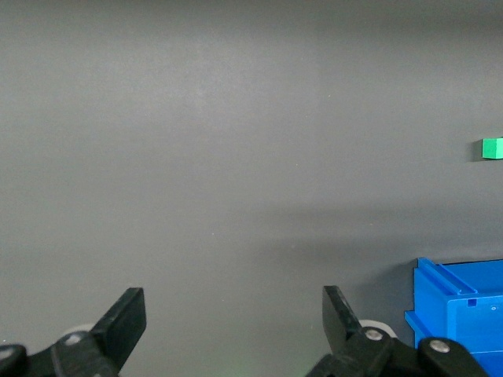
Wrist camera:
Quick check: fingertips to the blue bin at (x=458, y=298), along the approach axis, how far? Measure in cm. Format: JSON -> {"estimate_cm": 28}
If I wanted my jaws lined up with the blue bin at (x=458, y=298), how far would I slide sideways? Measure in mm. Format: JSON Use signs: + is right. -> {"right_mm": 319}
